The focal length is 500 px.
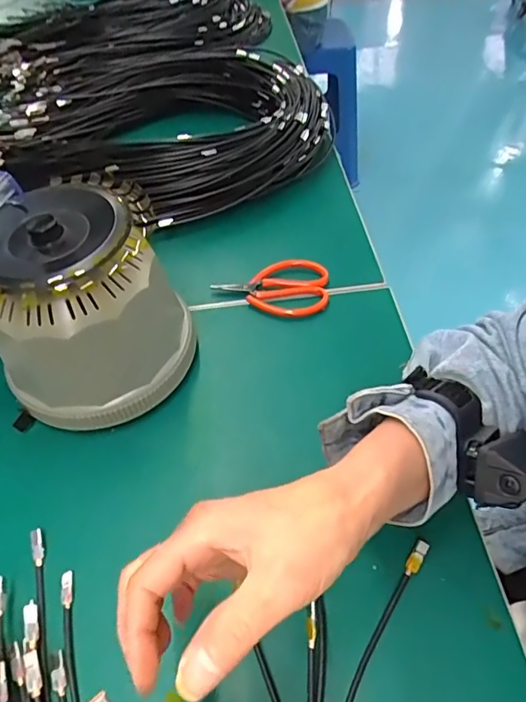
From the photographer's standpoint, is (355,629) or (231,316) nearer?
(355,629)

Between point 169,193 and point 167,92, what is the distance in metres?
0.294

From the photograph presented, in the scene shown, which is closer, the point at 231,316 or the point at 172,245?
the point at 231,316

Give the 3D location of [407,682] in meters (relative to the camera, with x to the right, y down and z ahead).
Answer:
(0.088, 0.202, 0.303)

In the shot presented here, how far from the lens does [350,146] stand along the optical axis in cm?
197.4

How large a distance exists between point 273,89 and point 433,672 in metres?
0.668

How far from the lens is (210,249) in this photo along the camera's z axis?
61.2cm

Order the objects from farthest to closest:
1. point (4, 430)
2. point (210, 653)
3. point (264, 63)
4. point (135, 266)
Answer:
point (264, 63), point (4, 430), point (135, 266), point (210, 653)

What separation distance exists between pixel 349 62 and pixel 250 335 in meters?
1.281

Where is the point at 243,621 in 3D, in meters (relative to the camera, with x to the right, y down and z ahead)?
(-0.007, 0.105, 0.193)

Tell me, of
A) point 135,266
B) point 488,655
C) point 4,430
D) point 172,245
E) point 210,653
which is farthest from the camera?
point 172,245

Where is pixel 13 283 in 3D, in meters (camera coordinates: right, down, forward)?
(-0.160, -0.043, 0.318)

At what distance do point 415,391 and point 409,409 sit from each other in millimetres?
23

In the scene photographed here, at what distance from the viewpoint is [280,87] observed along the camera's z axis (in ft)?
2.159

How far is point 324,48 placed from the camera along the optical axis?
1496 mm

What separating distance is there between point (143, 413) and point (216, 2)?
89.9 cm

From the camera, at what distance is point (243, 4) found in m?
0.971

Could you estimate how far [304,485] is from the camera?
0.795 ft

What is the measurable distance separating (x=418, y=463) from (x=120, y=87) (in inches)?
27.91

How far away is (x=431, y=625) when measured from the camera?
0.312 m

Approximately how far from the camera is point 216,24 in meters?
0.905

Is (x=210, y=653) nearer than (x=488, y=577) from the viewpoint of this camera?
Yes

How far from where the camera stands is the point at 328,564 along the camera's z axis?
0.211m
